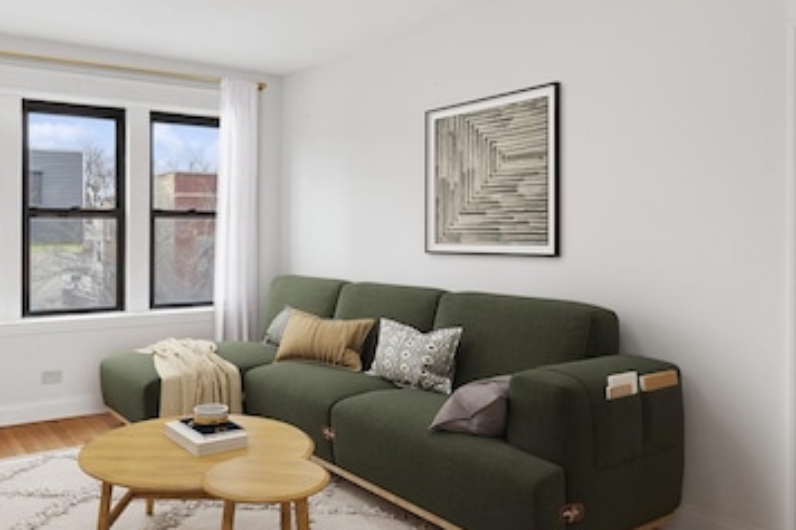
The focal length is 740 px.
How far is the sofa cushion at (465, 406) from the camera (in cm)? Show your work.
Edge pixels: (430, 424), (506, 423)
True size ≈ 29.6 cm
Size in the image = √((506 − 430)² + (424 − 423)²) = 76 px
Depth = focal length × true size / size in the image = 740 × 29.6 / 76 = 288.2 cm
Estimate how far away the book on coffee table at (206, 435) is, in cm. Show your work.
Edge pixels: (166, 434), (248, 434)
True size ≈ 30.5 cm
Size in the image = 248 − 166 = 82 px
Depth = focal length × true size / size in the image = 740 × 30.5 / 82 = 275.2 cm
